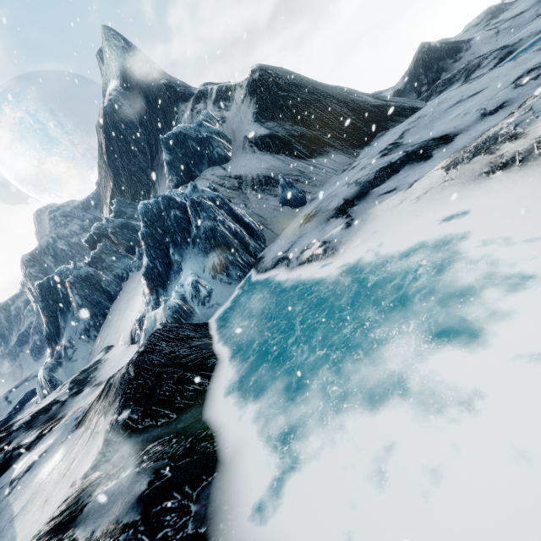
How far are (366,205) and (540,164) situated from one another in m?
4.36

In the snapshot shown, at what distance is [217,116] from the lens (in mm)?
25531

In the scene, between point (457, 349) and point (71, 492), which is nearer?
point (457, 349)

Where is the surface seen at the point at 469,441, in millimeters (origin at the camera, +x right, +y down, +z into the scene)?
(1850, 1591, 2514)

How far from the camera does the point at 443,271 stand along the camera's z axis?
456 cm

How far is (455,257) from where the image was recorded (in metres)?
4.61

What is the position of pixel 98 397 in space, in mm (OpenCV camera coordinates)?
(-5015, 3709, 7887)

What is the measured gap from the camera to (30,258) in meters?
59.5

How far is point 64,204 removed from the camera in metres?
73.9

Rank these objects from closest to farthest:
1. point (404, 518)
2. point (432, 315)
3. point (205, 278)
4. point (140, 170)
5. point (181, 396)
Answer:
point (404, 518), point (432, 315), point (181, 396), point (205, 278), point (140, 170)

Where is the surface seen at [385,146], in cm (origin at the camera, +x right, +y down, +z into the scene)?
(576, -618, 1351)

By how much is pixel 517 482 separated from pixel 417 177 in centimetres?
771

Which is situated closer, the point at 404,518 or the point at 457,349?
the point at 404,518

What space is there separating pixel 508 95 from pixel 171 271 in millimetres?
14764

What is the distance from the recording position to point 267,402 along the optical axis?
464 centimetres

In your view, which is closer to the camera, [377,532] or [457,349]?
[377,532]

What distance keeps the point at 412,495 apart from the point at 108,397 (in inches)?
277

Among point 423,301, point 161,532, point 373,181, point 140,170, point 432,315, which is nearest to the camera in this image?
point 161,532

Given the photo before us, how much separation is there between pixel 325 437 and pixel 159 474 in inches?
96.8

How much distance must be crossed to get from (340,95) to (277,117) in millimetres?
5289

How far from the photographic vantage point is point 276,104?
67.8 feet

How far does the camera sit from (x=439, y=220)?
18.6ft

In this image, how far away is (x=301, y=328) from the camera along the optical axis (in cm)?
608
